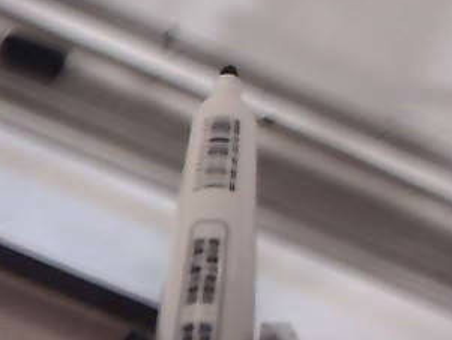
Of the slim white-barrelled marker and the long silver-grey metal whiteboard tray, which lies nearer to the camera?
The slim white-barrelled marker
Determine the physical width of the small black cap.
Around 2.1 cm
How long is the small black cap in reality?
Around 3.6 cm
